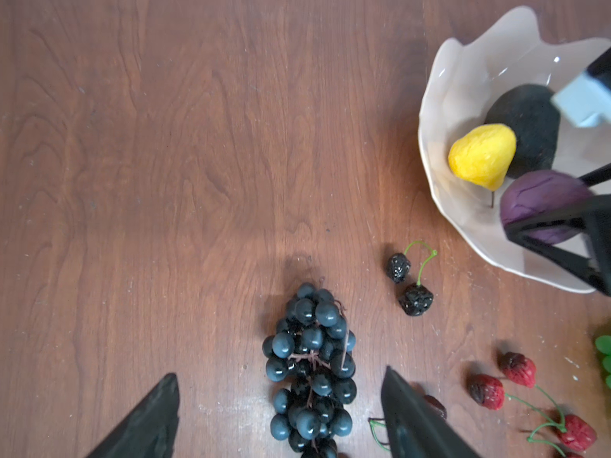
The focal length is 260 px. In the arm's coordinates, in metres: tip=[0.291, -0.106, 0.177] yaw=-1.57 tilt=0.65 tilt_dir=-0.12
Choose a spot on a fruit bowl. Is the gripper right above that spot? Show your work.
Fruit bowl: at (509, 58)
Where the gripper would land: (263, 320)
Error right in the image ≈ 0.269 m
Error up in the image ≈ 0.263 m
Image right, in the arm's axes = (cos(yaw), sin(yaw)) = (cos(-1.57), sin(-1.57)) = (0.001, -1.000)
Image up, in the arm's axes = (-sin(yaw), cos(yaw)) = (1.000, 0.001)
Move = error right · image right + error up · image up = 0.269 · (0.001, -1.000) + 0.263 · (1.000, 0.001) = (0.263, -0.269) m
New position = tip + move = (0.291, -0.106) + (0.263, -0.269) = (0.554, -0.375) m
Length of the move = √(0.263² + (-0.269)²) = 0.376 m
Lined up (within 0.02 m)? 0.376 ≥ 0.02, so no
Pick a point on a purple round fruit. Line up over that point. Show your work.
Purple round fruit: at (545, 190)
Where the gripper would land: (263, 320)
Error right in the image ≈ 0.228 m
Error up in the image ≈ 0.103 m
Image right, in the arm's axes = (cos(yaw), sin(yaw)) = (cos(-1.57), sin(-1.57)) = (0.001, -1.000)
Image up, in the arm's axes = (-sin(yaw), cos(yaw)) = (1.000, 0.001)
Move = error right · image right + error up · image up = 0.228 · (0.001, -1.000) + 0.103 · (1.000, 0.001) = (0.103, -0.228) m
New position = tip + move = (0.291, -0.106) + (0.103, -0.228) = (0.394, -0.334) m
Length of the move = √(0.103² + (-0.228)²) = 0.250 m
Lined up already (within 0.02 m)? 0.250 ≥ 0.02, so no
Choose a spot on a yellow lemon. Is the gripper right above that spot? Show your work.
Yellow lemon: at (480, 155)
Where the gripper would land: (263, 320)
Error right in the image ≈ 0.207 m
Error up in the image ≈ 0.147 m
Image right, in the arm's axes = (cos(yaw), sin(yaw)) = (cos(-1.57), sin(-1.57)) = (0.001, -1.000)
Image up, in the arm's axes = (-sin(yaw), cos(yaw)) = (1.000, 0.001)
Move = error right · image right + error up · image up = 0.207 · (0.001, -1.000) + 0.147 · (1.000, 0.001) = (0.147, -0.207) m
New position = tip + move = (0.291, -0.106) + (0.147, -0.207) = (0.438, -0.313) m
Length of the move = √(0.147² + (-0.207)²) = 0.254 m
Lined up (within 0.02 m)? 0.254 ≥ 0.02, so no
